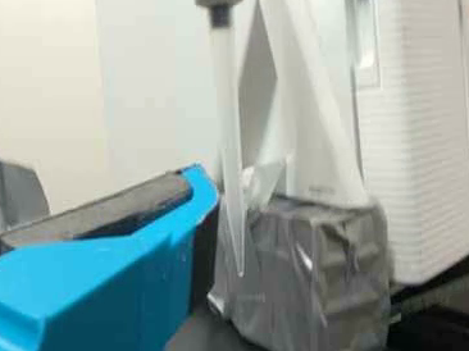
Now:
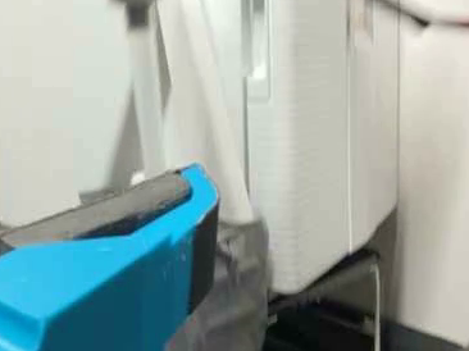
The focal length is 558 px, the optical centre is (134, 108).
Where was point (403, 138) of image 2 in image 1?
out of view
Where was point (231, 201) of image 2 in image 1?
[343, 186]
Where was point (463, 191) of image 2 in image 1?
out of view
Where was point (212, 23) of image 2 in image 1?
[315, 16]
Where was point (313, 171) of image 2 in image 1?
[431, 158]
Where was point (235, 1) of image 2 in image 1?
out of view
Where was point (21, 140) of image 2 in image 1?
[132, 146]
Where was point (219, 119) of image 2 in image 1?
[328, 106]
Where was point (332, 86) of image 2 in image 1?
[446, 73]
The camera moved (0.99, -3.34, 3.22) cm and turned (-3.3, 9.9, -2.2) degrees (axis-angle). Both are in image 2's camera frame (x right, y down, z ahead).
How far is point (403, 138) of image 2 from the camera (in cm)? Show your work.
Match in image 1: out of view, so can't triangulate
Estimated depth ~ 76.1 cm
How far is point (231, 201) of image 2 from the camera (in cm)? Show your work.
Match in image 1: (343, 186)
Lens distortion: small
Without the rotation = (343, 186) rotated by (3.3, -9.9, 2.2) degrees = (235, 156)
Disparity in y = 156 - 201 = -45 px
Pixels from centre = 156 - 108 = 48 px
Depth = (focal length * move down - pixels from centre * move ahead) / disparity = (558 * (-3.34) - 48 * 3.22) / (-45) = (-1863.72 - 154.56) / (-45) = -2018.28 / (-45) = 44.9 cm
